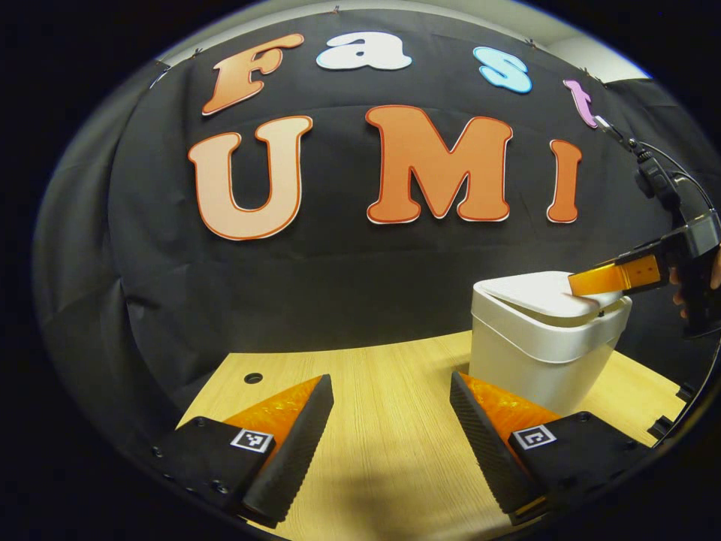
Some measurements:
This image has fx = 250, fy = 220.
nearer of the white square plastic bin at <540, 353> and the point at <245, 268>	the white square plastic bin at <540, 353>
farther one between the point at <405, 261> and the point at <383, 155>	the point at <405, 261>
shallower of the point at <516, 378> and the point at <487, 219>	the point at <516, 378>
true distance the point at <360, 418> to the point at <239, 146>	693 mm
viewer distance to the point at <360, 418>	393 mm
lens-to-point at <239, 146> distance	415 mm
